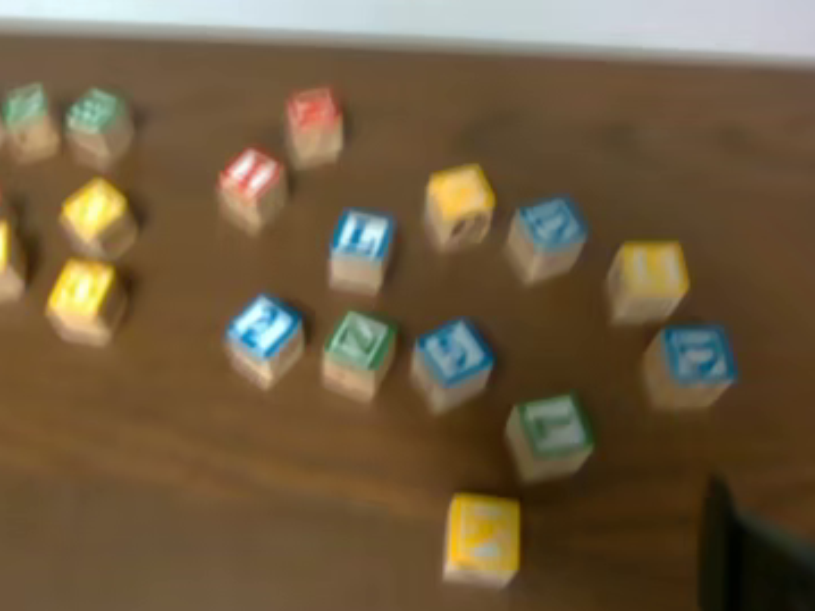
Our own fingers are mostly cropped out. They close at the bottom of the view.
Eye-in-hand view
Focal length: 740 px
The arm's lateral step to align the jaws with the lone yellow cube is 76 millimeters to the right.
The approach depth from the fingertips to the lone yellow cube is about 184 millimeters.
